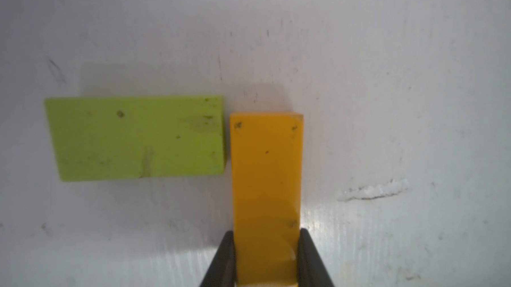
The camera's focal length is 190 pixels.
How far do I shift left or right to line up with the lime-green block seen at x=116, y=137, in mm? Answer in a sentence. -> That's 49 millimetres to the left.
